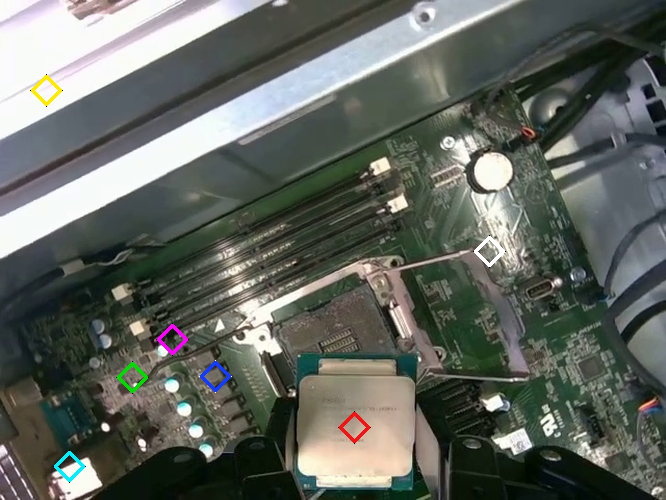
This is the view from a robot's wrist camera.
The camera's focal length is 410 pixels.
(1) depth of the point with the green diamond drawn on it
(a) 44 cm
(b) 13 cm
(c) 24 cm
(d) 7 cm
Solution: c
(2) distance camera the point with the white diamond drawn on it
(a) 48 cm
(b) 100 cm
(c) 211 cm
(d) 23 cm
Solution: d
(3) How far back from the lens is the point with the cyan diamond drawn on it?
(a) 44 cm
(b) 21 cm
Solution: b
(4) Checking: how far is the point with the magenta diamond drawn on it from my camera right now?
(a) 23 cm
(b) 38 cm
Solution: a
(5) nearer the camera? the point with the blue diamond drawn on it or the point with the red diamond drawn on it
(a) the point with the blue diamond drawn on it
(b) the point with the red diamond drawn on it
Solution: b
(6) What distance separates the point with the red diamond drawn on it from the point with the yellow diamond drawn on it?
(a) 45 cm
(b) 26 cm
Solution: b
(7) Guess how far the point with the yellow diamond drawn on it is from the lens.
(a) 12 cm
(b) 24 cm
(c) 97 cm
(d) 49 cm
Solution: b
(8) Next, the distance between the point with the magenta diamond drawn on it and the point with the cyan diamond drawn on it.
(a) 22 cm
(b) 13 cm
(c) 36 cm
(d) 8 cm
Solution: d
